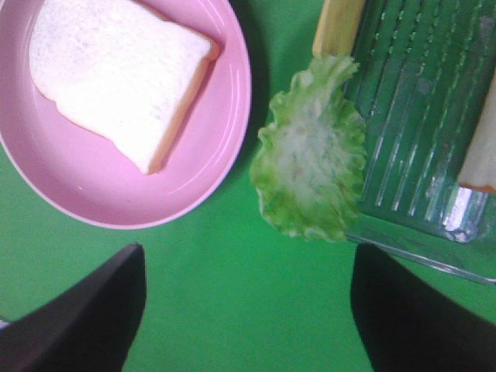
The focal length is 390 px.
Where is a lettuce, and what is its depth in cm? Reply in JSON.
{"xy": [308, 162], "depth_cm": 22.7}
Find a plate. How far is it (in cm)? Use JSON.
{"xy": [71, 166], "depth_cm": 31.1}
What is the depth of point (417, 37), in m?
0.25
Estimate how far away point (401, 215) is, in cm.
26.5
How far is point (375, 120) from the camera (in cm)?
25.9
